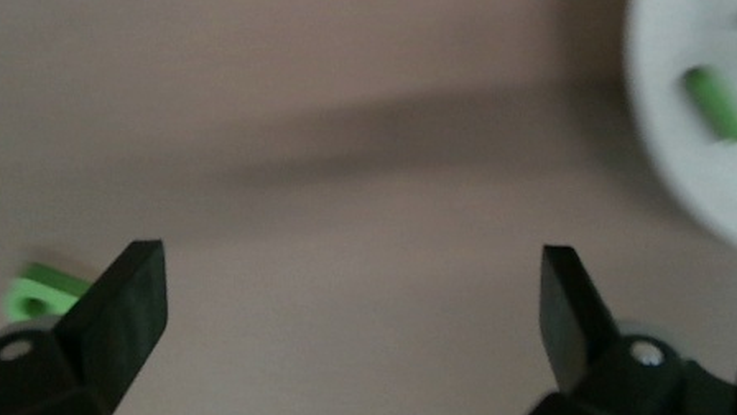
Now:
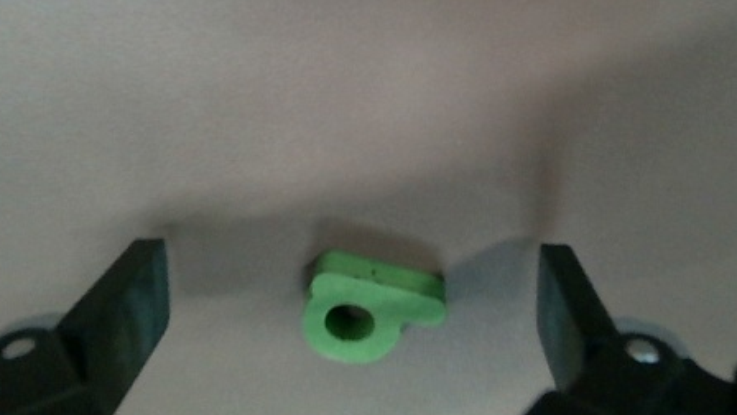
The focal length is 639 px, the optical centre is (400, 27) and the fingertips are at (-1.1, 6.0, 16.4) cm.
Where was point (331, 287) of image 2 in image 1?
[25, 286]
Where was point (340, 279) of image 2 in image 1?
[31, 282]
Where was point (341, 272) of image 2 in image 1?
[32, 278]
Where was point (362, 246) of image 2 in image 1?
[54, 263]
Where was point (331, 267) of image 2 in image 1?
[27, 274]
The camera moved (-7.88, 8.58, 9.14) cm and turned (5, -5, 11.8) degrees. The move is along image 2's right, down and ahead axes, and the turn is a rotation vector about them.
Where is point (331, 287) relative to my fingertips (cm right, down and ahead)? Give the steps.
Match in image 1: (25, 286)
Lens distortion: small
Corrected for the turn = (25, 286) rotated by (-5, 5, -11.8) degrees = (147, 407)
Shift in x = 147 - 331 = -184 px
Pixels from centre = 147 - 400 = -253 px
Depth = (focal length · move right - pixels from centre · move ahead) / shift = (639 · (-7.88) - (-253) · 9.14) / (-184) = (-5035.32 - (-2312.42)) / (-184) = -2722.9 / (-184) = 14.8 cm
Right of the camera = (x - centre x) · depth / focal length = (331 - 400) · 14.8 / 639 = -1.6 cm
Down from the camera = (y - centre y) · depth / focal length = (287 - 27) · 14.8 / 639 = 6.0 cm
From the fingertips = (right, down, depth) - fingertips = (-1.6, 6.0, 14.8) - (-1.1, 6.0, 16.4) = (-0.5, 0.0, -1.6) cm
Between the fingers? yes
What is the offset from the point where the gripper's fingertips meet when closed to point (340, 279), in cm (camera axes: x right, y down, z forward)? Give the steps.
Match in image 1: (31, 282)
Lens distortion: small
Corrected for the turn = (31, 282) rotated by (-5, 5, -11.8) degrees = (152, 402)
Shift in x = 152 - 340 = -188 px
Pixels from centre = 152 - 400 = -248 px
Depth = (focal length · move right - pixels from centre · move ahead) / shift = (639 · (-7.88) - (-248) · 9.14) / (-188) = (-5035.32 - (-2266.72)) / (-188) = -2768.6 / (-188) = 14.7 cm
Right of the camera = (x - centre x) · depth / focal length = (340 - 400) · 14.7 / 639 = -1.4 cm
Down from the camera = (y - centre y) · depth / focal length = (279 - 27) · 14.7 / 639 = 5.8 cm
From the fingertips = (right, down, depth) - fingertips = (-1.4, 5.8, 14.7) - (-1.1, 6.0, 16.4) = (-0.3, -0.2, -1.7) cm
Between the fingers? yes
